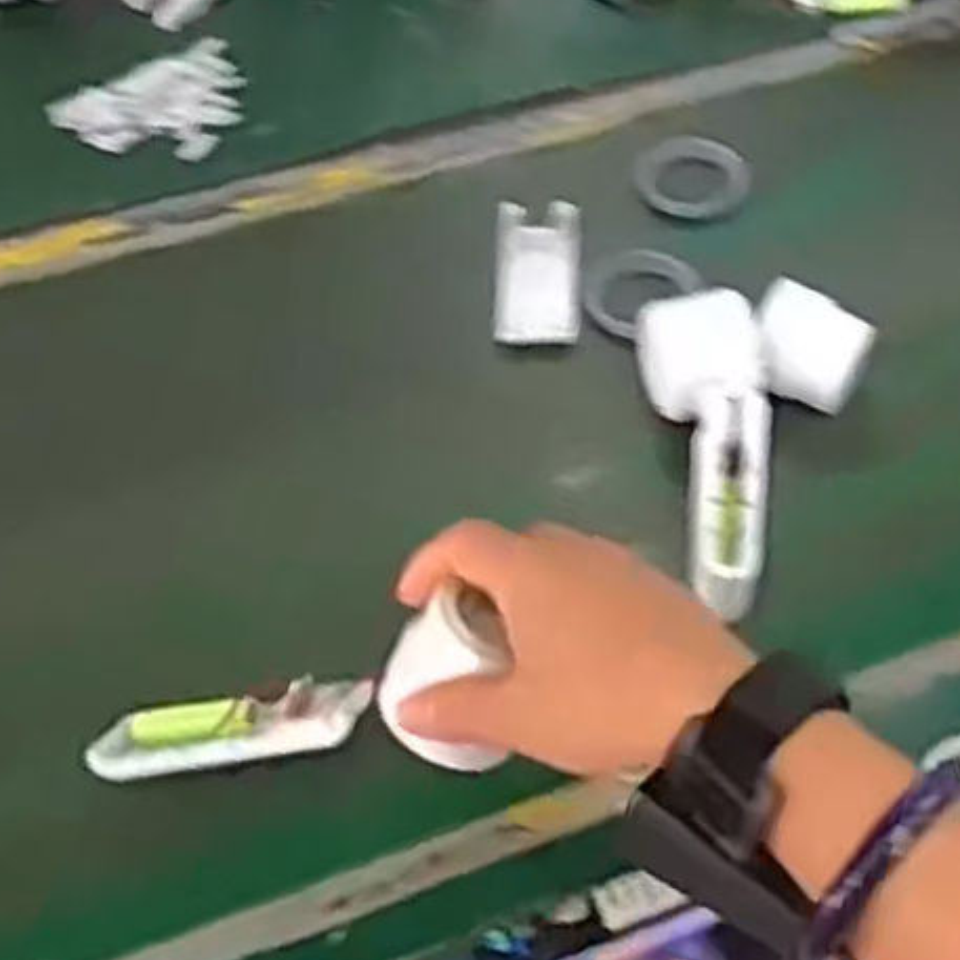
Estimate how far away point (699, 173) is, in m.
0.805
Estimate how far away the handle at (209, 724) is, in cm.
54.2
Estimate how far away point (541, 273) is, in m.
0.747
